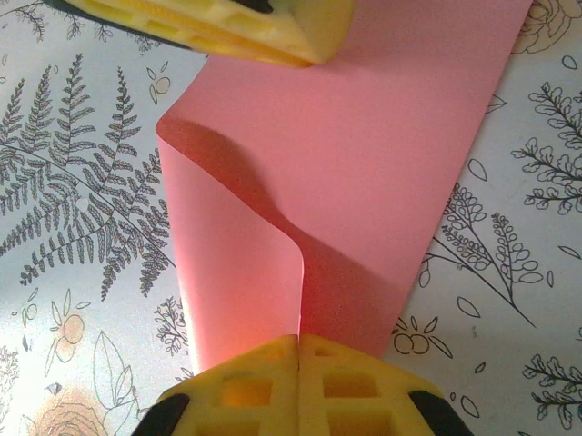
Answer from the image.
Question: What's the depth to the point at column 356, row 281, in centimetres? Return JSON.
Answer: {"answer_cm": 9.9}

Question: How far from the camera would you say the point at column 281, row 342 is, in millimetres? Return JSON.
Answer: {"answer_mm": 84}

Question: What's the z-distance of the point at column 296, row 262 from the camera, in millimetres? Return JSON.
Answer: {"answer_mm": 104}

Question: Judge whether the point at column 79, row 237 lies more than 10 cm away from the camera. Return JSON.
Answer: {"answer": true}

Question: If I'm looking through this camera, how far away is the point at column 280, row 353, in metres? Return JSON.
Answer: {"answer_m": 0.079}

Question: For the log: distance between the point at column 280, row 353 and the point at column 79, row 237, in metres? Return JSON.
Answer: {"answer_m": 0.105}

